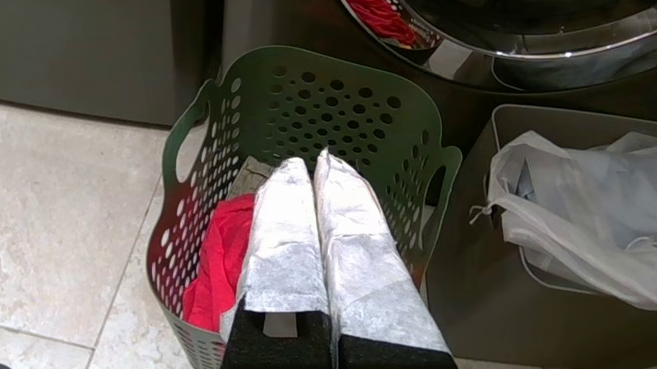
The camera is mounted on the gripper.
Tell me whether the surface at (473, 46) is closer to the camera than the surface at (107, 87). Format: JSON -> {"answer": true}
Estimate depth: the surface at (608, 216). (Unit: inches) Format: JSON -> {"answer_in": 23.9}
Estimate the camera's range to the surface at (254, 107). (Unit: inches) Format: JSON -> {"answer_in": 28.3}
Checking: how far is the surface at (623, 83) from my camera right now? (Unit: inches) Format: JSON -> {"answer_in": 27.2}
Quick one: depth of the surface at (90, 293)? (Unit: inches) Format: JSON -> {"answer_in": 28.8}
